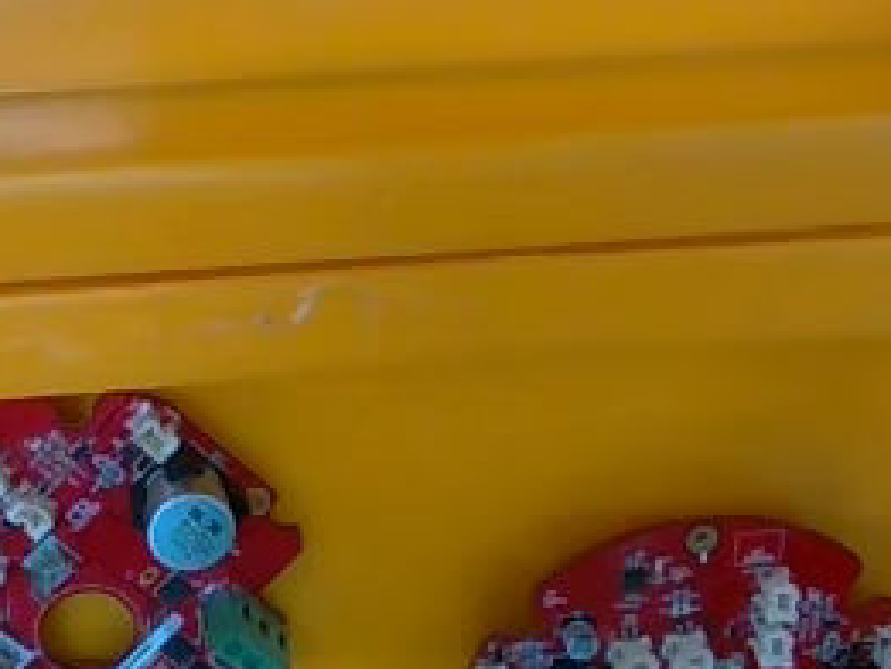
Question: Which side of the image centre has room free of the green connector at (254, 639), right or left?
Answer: Right.

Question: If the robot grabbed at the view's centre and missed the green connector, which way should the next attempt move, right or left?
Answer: Left.

